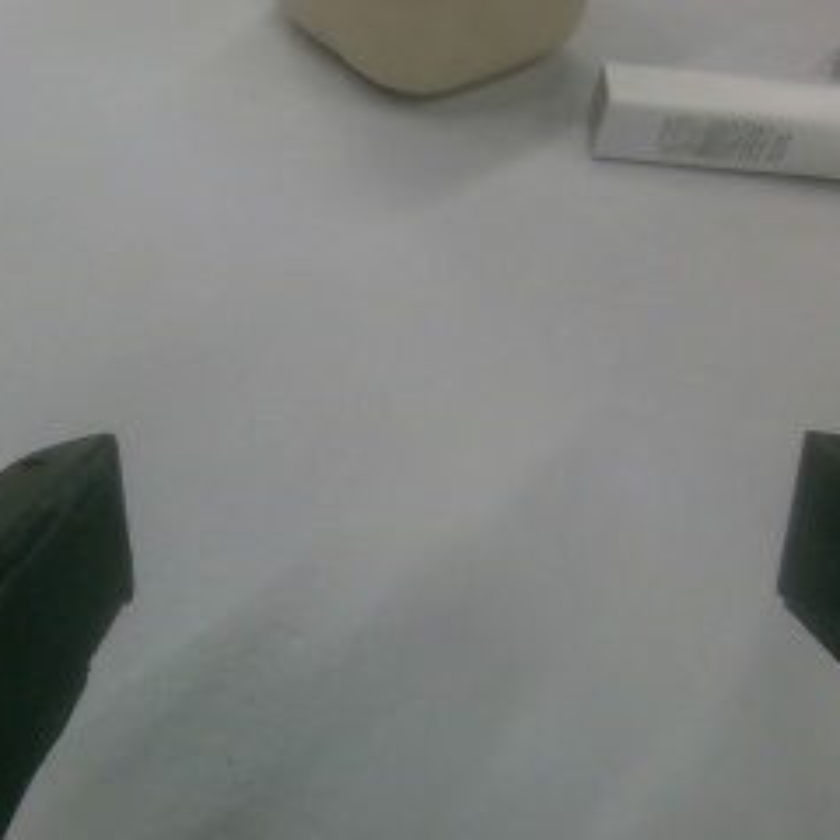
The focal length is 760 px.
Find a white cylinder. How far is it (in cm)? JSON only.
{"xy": [677, 117], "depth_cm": 20.3}
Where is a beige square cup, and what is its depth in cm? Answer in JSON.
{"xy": [425, 43], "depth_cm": 20.1}
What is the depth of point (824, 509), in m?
0.09
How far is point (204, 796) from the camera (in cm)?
11.6
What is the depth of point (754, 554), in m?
0.15
